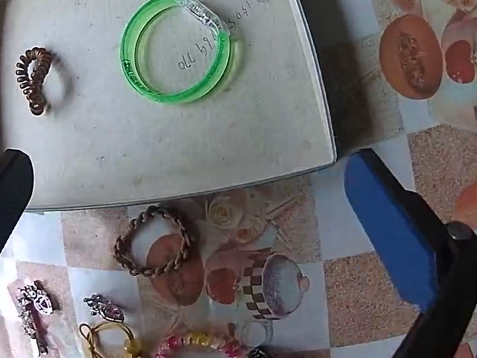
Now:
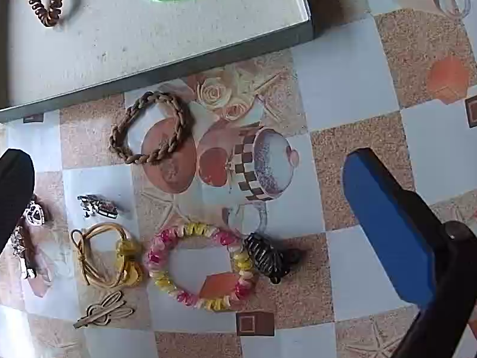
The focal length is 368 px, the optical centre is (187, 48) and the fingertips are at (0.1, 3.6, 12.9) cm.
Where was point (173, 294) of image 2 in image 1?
out of view
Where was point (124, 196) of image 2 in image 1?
[130, 300]
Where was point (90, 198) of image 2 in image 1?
[96, 299]
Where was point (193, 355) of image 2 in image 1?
out of view
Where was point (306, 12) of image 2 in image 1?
[330, 137]
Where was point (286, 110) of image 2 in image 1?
[300, 237]
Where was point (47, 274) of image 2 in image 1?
[58, 353]
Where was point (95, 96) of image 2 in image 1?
[95, 204]
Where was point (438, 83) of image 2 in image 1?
[466, 209]
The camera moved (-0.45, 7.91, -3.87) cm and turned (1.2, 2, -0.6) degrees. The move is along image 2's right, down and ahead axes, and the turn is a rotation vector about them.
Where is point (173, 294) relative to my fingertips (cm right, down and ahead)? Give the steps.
In image 1: out of view, so can't triangulate
Depth ≈ 21.1 cm
Right of the camera ≈ -1.0 cm
Down from the camera ≈ 16.8 cm
From the fingertips = (right, down, depth) - fingertips = (-1.0, 16.8, 21.1) - (0.1, 3.6, 12.9) = (-1.1, 13.2, 8.2) cm
Between the fingers? no
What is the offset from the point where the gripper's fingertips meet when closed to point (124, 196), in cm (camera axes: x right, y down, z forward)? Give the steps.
In image 1: (130, 300)
Lens distortion: too large to triangulate
Depth ≈ 25.2 cm
Right of the camera ≈ -4.6 cm
Down from the camera ≈ 10.9 cm
From the fingertips = (right, down, depth) - fingertips = (-4.6, 10.9, 25.2) - (0.1, 3.6, 12.9) = (-4.7, 7.3, 12.3) cm
Between the fingers? no
